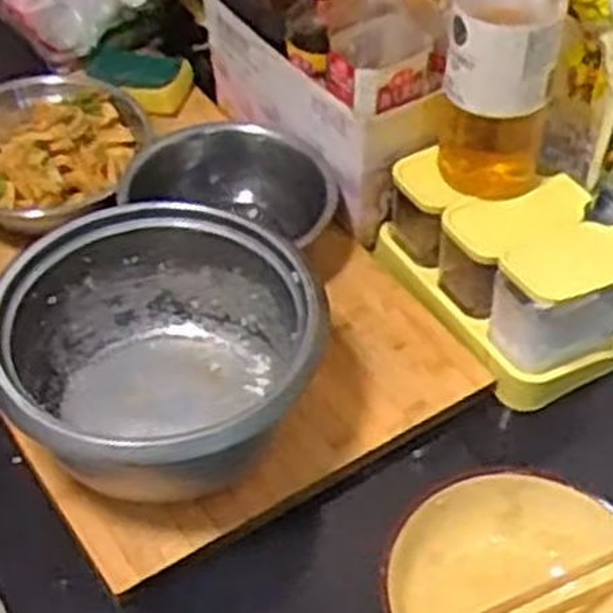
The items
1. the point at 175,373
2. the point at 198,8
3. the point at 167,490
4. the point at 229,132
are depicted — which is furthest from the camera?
the point at 198,8

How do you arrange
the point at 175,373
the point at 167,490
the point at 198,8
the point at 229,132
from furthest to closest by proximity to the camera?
the point at 198,8 → the point at 229,132 → the point at 175,373 → the point at 167,490

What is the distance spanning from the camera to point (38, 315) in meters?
0.759

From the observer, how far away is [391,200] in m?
0.877

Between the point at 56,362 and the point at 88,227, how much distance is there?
105mm

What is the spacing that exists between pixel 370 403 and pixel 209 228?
17.7 centimetres

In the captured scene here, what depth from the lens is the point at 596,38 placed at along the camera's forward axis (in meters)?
0.809

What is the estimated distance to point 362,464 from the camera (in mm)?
768

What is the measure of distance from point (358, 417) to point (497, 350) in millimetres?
126

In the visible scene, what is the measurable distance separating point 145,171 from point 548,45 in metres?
0.348

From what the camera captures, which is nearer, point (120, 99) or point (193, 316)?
point (193, 316)

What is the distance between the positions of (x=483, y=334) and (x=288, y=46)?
280 mm

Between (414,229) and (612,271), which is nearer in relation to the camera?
(612,271)

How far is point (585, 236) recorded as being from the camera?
80.7 centimetres

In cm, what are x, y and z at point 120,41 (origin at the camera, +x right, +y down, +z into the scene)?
(-18.3, -26.0, 104.5)

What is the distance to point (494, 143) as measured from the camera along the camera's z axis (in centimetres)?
83.1

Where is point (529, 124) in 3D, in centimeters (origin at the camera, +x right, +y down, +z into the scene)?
(17.1, -13.9, 81.6)

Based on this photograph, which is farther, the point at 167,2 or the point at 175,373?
the point at 167,2

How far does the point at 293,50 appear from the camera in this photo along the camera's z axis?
0.860m

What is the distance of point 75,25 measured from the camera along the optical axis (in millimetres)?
1053

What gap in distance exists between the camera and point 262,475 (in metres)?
0.741

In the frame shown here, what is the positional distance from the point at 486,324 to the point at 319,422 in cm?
16.4

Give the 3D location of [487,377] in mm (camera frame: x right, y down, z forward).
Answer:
(140, 55, 806)
